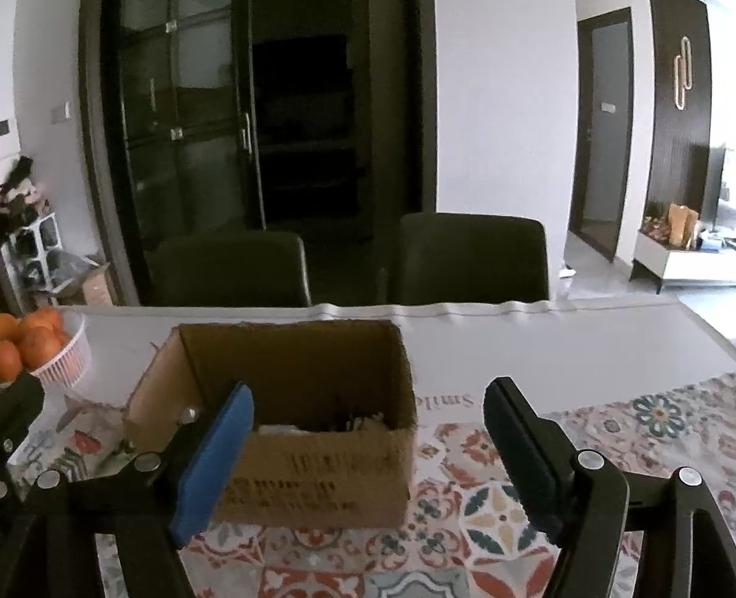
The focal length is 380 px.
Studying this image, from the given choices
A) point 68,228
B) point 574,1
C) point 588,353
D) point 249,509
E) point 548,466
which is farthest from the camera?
point 68,228

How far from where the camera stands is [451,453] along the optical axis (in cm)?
40.2

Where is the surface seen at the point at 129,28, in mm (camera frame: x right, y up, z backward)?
(-1093, 1216, -1135)

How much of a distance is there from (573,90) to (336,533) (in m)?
1.634

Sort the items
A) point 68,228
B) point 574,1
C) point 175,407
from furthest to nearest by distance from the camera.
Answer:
point 68,228
point 574,1
point 175,407

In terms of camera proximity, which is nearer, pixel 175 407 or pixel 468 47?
pixel 175 407

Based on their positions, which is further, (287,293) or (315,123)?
(315,123)

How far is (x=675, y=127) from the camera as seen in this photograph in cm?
182.0

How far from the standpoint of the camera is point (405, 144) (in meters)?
1.543

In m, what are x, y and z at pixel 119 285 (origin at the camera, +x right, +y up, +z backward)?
(-1.253, 0.055, -1.619)

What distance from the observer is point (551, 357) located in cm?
54.1

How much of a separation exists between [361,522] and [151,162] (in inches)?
68.26

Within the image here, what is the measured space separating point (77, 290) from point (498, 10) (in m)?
2.184

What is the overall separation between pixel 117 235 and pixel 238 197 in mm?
683

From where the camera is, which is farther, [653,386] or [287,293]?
[287,293]

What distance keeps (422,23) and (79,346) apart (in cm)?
142.0

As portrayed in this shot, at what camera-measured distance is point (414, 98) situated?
1.376 m

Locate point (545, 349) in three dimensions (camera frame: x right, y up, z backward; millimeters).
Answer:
(285, -83, -561)

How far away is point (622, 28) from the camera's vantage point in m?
1.944

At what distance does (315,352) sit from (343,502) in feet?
0.512

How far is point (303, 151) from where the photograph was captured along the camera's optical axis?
1.530 meters

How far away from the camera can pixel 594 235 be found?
3081 millimetres

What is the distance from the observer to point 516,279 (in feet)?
2.731
